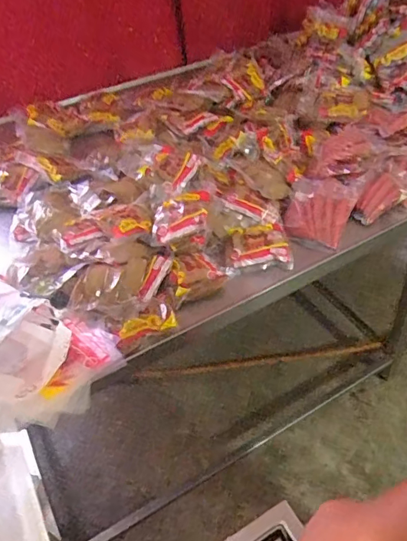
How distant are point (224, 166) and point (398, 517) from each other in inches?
33.51

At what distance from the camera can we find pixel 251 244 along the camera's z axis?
3.056 ft

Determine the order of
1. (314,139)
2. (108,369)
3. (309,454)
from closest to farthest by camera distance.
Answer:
(108,369) → (314,139) → (309,454)

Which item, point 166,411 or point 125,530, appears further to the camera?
point 166,411

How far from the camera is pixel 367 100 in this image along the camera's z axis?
3.992ft

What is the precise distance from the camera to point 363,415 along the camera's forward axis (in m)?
1.554

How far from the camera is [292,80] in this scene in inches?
52.94

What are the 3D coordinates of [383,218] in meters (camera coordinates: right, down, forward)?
(0.409, -0.118, 1.020)

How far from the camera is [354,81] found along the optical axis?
1250 mm

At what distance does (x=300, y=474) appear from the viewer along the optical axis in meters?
1.425

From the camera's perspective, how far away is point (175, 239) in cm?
93.1

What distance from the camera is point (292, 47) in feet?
4.812

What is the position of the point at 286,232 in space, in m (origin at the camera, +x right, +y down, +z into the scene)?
(0.181, -0.080, 0.985)

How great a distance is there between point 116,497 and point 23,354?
0.899 m

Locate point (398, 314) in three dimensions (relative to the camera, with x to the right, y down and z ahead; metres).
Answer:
(0.832, 0.188, 1.893)

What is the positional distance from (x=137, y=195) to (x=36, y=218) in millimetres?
222

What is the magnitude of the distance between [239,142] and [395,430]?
110.1cm

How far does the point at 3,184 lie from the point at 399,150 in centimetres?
96.2

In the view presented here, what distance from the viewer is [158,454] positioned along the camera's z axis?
5.030 ft

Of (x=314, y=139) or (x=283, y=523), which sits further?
(x=314, y=139)

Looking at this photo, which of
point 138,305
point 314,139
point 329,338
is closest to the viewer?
point 138,305

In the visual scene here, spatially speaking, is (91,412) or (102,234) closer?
(102,234)

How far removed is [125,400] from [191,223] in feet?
2.977
